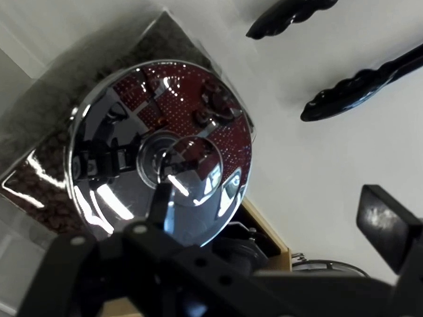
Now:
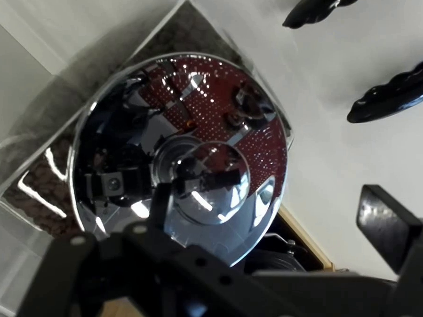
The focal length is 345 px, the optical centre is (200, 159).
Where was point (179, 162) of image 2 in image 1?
[163, 155]
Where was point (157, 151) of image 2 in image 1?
[141, 145]
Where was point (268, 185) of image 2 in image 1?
[234, 177]
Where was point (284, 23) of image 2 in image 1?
[247, 34]
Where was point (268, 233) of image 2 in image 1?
[232, 221]
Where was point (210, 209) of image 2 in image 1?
[186, 194]
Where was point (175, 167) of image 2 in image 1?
[159, 159]
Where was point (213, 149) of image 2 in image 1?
[190, 143]
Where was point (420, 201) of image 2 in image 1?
hidden
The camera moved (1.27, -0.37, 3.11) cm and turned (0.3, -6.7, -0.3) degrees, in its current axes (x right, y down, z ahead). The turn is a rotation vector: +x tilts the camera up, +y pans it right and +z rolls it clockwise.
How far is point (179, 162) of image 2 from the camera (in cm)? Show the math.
Match in image 1: (163, 155)
Lens distortion: small
With the camera's turn undone = (163, 155) rotated by (-0.3, 6.7, 0.3) degrees = (204, 157)
Parallax in x = 204 - 179 = 25 px
Pixels from centre = 204 - 200 = 4 px
Depth = (focal length · move right - pixels from centre · move ahead) / parallax = (345 · 1.27 - 4 · 3.11) / 25 = (438.15 - 12.44) / 25 = 425.71 / 25 = 17.0 cm
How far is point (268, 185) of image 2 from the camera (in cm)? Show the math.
Match in image 1: (234, 177)
Lens distortion: small
With the camera's turn undone = (234, 177) rotated by (-0.3, 6.7, 0.3) degrees = (275, 179)
Parallax in x = 275 - 268 = 7 px, too small to triangulate
Depth ≈ 21.5 cm
